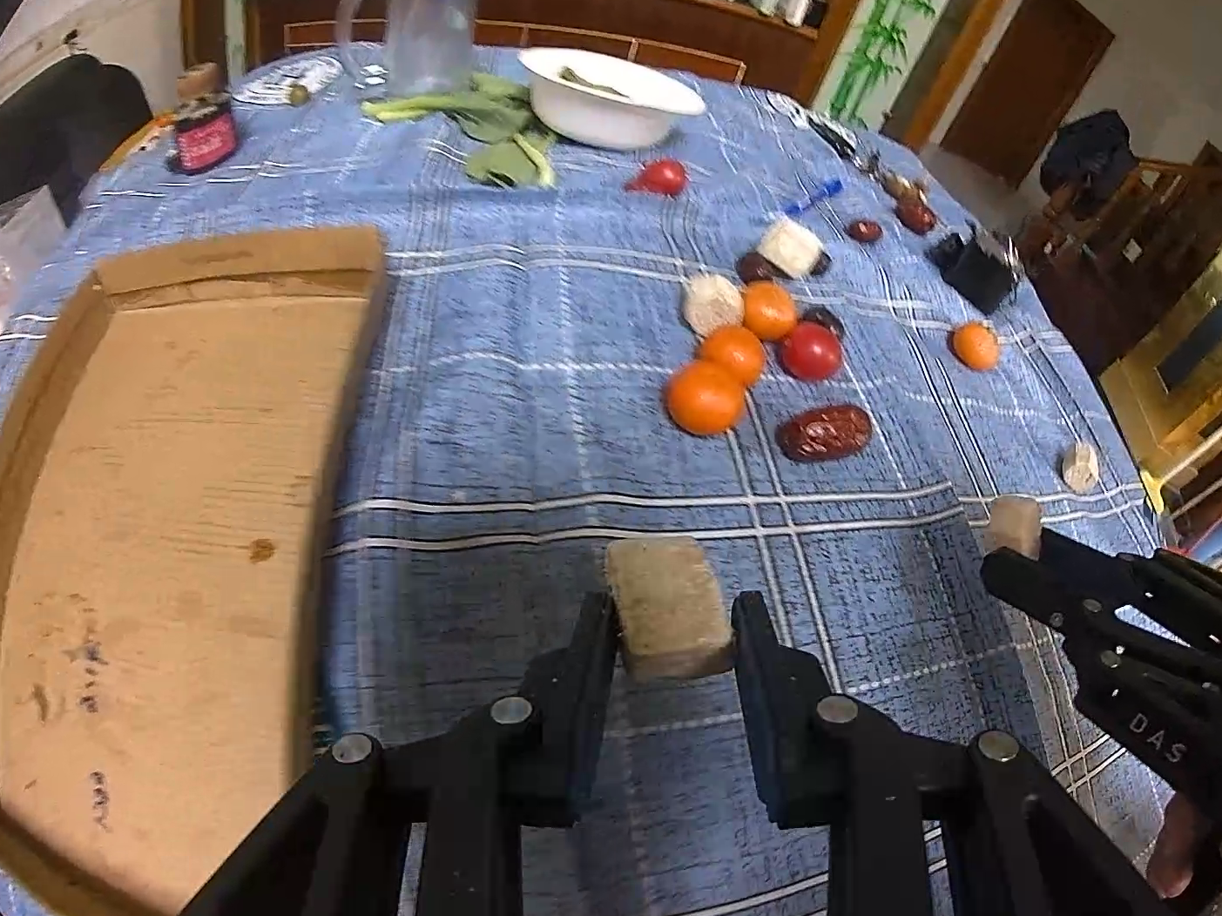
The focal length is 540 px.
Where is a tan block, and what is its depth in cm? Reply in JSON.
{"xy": [669, 609], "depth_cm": 10.5}
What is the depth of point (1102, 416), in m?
0.35
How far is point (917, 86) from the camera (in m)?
0.82
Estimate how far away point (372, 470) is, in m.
0.18
